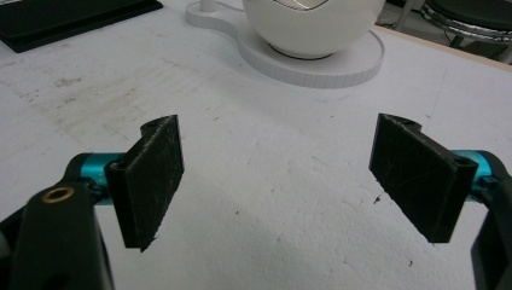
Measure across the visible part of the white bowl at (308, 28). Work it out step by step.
Physical size: about 10.2 cm
Opposite edges: (255, 29), (368, 29)
Size in the image = 368 - 255 = 113 px
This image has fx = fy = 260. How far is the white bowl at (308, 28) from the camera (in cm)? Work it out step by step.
Distance from the camera = focal length * physical size / size in the image = 260 * 10.2 / 113 = 23.5 cm
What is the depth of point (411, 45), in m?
0.34
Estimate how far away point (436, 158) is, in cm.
7.7
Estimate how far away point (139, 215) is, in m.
0.08
